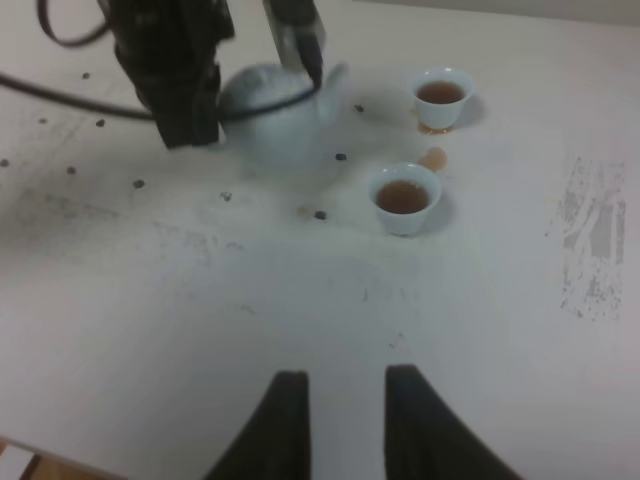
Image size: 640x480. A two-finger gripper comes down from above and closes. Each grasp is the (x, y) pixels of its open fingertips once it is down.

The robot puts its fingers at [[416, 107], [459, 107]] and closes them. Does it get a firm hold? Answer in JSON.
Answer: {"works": false, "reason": "too_narrow"}

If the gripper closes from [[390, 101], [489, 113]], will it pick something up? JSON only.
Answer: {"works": true}

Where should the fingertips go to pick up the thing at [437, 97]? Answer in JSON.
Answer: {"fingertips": [[395, 106], [481, 113]]}

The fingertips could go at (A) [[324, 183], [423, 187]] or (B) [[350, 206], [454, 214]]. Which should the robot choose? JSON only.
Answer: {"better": "B", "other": "slips"}

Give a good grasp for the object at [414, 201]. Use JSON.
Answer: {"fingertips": [[353, 208], [451, 215]]}

